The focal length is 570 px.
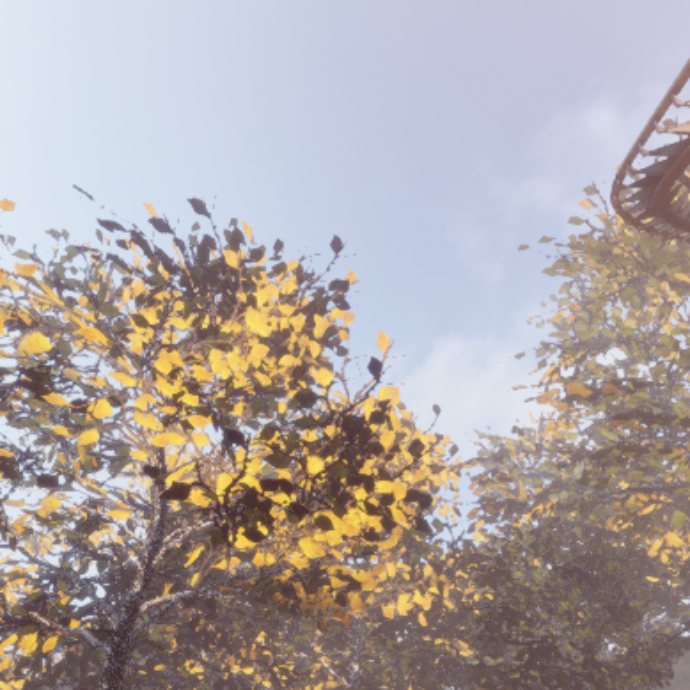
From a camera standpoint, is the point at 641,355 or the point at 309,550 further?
the point at 641,355

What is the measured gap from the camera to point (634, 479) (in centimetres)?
3390

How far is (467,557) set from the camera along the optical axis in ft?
140

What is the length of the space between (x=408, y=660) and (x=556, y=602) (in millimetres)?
17955

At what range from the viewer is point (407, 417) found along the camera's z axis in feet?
149

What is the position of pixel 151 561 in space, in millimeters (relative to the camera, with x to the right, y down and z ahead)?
(-8047, 9221, 23640)

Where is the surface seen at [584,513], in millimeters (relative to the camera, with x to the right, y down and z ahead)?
(18727, 13269, 41622)

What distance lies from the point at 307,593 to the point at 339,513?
22.0 feet

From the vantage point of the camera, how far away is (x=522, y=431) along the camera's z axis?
222 feet

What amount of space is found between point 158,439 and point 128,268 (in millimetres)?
10997

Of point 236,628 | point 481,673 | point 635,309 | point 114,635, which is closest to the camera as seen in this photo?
point 114,635

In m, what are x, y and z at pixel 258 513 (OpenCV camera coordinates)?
(-3.00, 6.04, 19.70)

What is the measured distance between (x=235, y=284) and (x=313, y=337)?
6795 millimetres

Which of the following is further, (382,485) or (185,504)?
(185,504)

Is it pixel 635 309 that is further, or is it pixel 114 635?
pixel 635 309

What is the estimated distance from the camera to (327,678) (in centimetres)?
4212

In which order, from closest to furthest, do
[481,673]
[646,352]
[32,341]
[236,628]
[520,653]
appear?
[32,341] → [520,653] → [646,352] → [481,673] → [236,628]

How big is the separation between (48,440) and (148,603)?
1177 centimetres

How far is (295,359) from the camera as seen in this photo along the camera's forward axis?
31.5m

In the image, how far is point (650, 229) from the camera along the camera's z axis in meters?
22.0

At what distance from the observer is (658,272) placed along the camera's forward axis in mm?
38591

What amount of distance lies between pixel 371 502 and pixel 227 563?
20.2 feet

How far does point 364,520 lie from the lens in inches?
890
